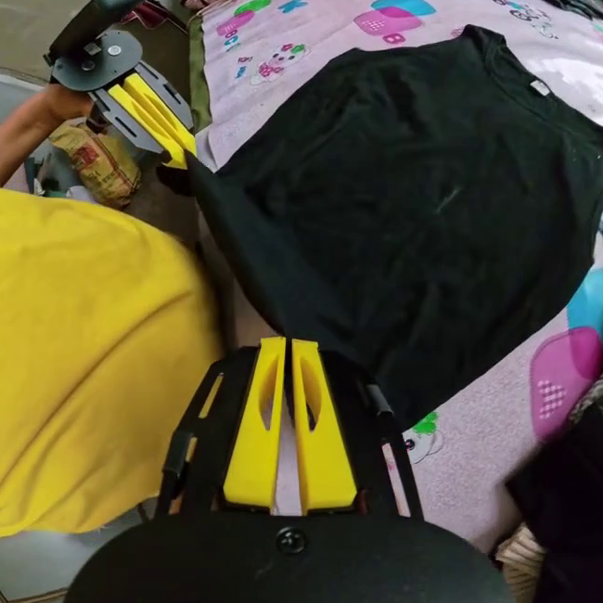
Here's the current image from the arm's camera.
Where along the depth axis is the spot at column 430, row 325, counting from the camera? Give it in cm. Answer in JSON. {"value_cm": 31.3}
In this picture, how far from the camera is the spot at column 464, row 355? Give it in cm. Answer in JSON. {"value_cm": 29.6}
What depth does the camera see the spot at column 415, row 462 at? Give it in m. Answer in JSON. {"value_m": 0.310}
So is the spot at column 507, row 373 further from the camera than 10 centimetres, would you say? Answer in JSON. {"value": true}
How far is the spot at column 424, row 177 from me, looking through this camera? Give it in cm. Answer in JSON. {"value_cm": 33.0}
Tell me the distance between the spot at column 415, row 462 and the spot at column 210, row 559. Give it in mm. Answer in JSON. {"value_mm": 379}
